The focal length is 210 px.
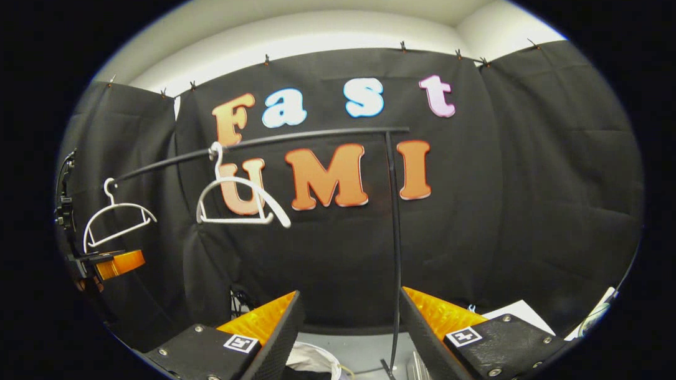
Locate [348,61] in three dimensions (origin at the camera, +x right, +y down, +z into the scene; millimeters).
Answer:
(52, -832, 902)

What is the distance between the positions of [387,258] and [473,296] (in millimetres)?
863

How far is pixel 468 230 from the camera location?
95.7 centimetres

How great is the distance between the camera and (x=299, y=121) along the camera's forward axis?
96.6cm

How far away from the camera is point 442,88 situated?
2.859 feet

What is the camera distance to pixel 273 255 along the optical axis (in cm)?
107.0

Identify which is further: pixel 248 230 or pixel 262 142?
pixel 248 230

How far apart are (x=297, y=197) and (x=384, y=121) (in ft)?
2.039

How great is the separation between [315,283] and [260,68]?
1.552 meters

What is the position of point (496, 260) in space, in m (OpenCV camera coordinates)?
(1.057, 0.514, 0.928)

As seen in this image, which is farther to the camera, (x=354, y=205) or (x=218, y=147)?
(x=354, y=205)

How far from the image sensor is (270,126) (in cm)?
97.9

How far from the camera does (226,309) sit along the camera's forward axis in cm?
100.7

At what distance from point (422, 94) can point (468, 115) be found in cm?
30.4

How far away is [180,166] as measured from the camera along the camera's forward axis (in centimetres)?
101.2

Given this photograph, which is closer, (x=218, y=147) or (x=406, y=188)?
(x=218, y=147)

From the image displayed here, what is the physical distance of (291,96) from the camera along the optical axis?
95.2 centimetres

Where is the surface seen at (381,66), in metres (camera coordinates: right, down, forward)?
(0.235, -0.793, 0.890)

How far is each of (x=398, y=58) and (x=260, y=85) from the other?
81.8cm

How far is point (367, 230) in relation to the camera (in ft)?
3.276

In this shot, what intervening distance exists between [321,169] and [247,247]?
2.301 ft
